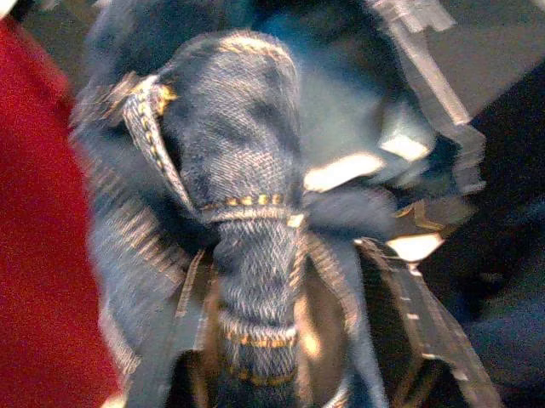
### Between the surface at [194, 347] and the surface at [386, 295], how far is it?
Roughly 50mm.

### Between the surface at [197, 354] and the surface at [140, 114], how far is it?
Roughly 58mm.

### Between the surface at [469, 349] and the surface at [326, 201], how far is it?
Roughly 63mm.

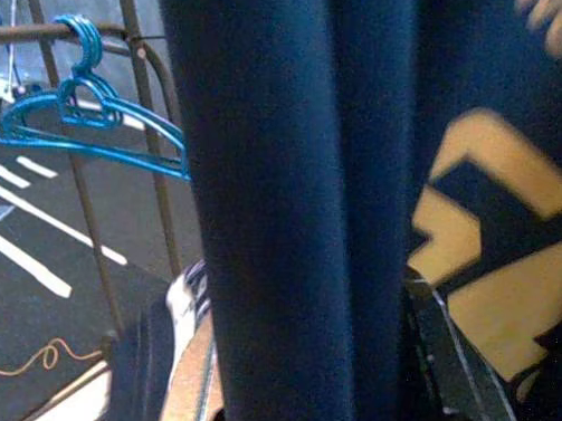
### Between the surface at [443, 419] and the surface at [373, 112], how far is it?
Roughly 44mm.

### Between the surface at [408, 325] and the surface at [307, 262], how far is it?
Roughly 26mm.

### Between the surface at [348, 326] and the surface at [409, 309], how far is it?
Roughly 19mm.

